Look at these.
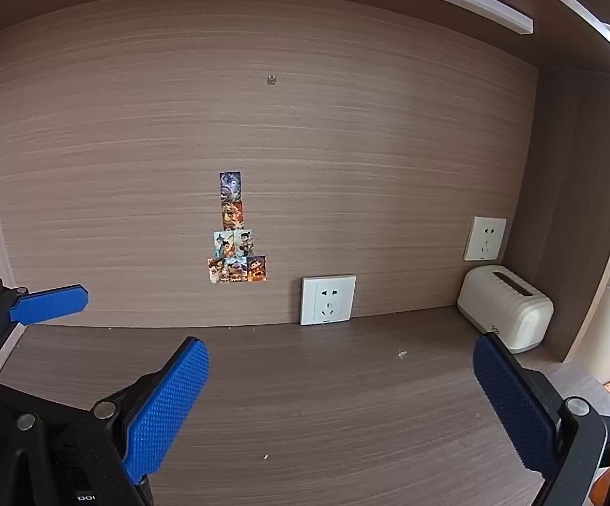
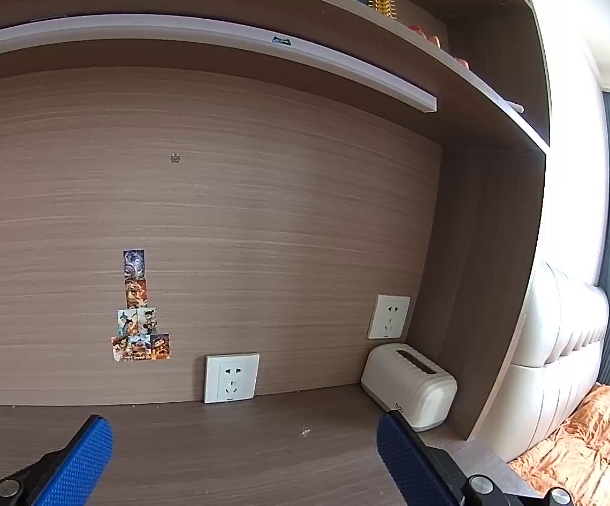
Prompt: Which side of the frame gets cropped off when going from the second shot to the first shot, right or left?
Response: Right.

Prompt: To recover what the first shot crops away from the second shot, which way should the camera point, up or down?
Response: Up.

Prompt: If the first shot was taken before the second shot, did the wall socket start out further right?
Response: Yes.

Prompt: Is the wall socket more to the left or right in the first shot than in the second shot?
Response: Right.

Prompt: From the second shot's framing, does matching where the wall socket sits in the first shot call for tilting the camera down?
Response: Yes.

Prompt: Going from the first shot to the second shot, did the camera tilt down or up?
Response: Up.

